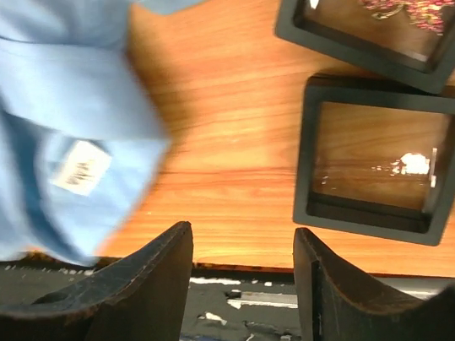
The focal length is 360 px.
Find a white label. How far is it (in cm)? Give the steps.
Location: (86, 163)
Edges: (66, 159), (99, 181)
Span in pixels = √((99 - 66)² + (181 - 159)²) = 40 px
Actual span ≈ 2.3 cm
Distance from the camera = focal length × actual span / span in pixels = 360 × 2.3 / 40 = 20.7 cm
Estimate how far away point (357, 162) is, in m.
0.18
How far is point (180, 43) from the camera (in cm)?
17.7
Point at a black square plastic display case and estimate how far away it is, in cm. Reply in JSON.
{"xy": [332, 212], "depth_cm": 18.3}
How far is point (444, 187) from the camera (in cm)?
15.5
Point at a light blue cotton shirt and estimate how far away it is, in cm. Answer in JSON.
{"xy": [16, 47], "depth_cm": 16.6}
